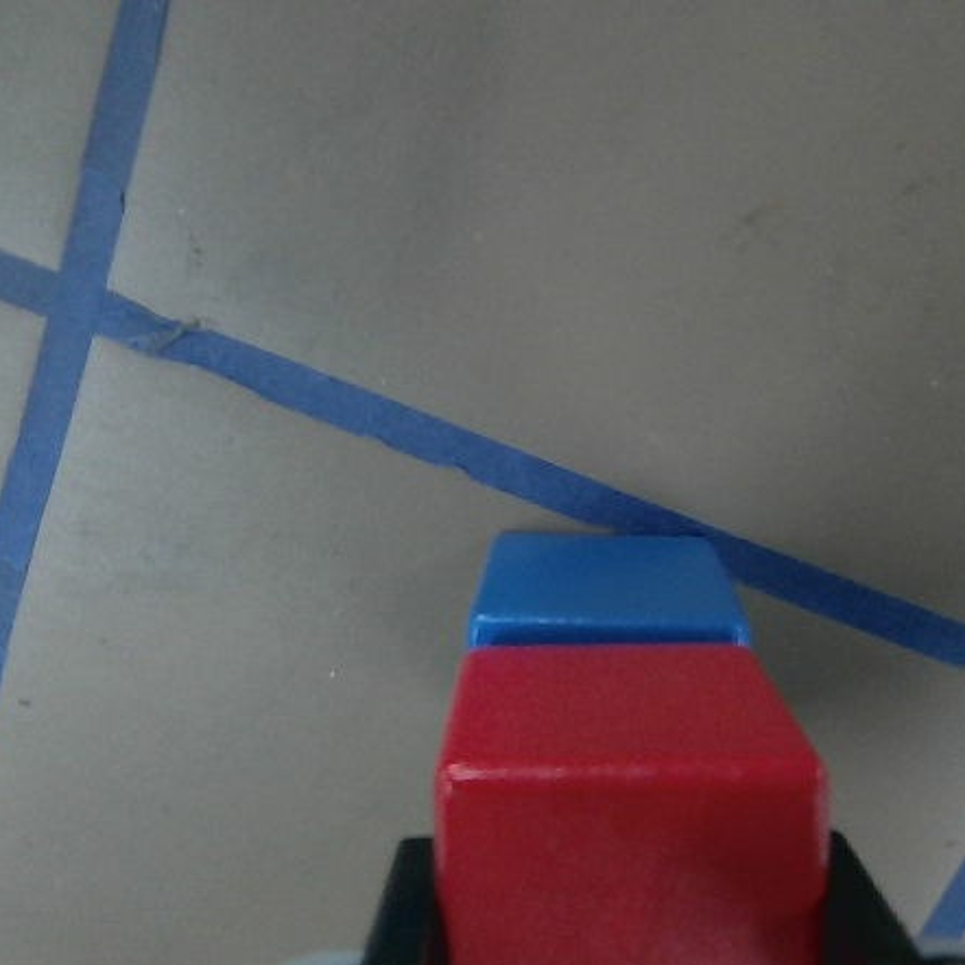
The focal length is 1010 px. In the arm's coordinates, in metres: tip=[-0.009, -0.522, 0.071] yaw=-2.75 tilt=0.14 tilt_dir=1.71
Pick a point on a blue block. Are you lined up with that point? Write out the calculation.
Blue block: pixel (603, 597)
Going straight down, the gripper lands at: (620, 896)
Error right in the picture ≈ -0.002 m
Error up in the picture ≈ 0.039 m
Picture right, in the arm's axes = (cos(yaw), sin(yaw)) = (cos(-2.75), sin(-2.75)) = (-0.924, -0.382)
Picture up, in the arm's axes = (-sin(yaw), cos(yaw)) = (0.382, -0.924)
Move = error right × picture right + error up × picture up = -0.002 × (-0.924, -0.382) + 0.039 × (0.382, -0.924) = (0.017, -0.035) m
Target = tip + move = (-0.009, -0.522) + (0.017, -0.035) = (0.008, -0.557) m
Distance to move = √(0.017² + (-0.035)²) = 0.039 m
Lined up (within 0.02 m)? 0.039 ≥ 0.02, so no
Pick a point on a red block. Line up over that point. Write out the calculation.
Red block: pixel (627, 841)
Going straight down, the gripper lands at: (620, 896)
Error right in the picture ≈ 0.000 m
Error up in the picture ≈ 0.025 m
Picture right, in the arm's axes = (cos(yaw), sin(yaw)) = (cos(-2.75), sin(-2.75)) = (-0.924, -0.382)
Picture up, in the arm's axes = (-sin(yaw), cos(yaw)) = (0.382, -0.924)
Move = error right × picture right + error up × picture up = 0.000 × (-0.924, -0.382) + 0.025 × (0.382, -0.924) = (0.010, -0.023) m
Target = tip + move = (-0.009, -0.522) + (0.010, -0.023) = (0.001, -0.545) m
Distance to move = √(0.010² + (-0.023)²) = 0.025 m
Lined up already (within 0.02 m)? 0.025 ≥ 0.02, so no
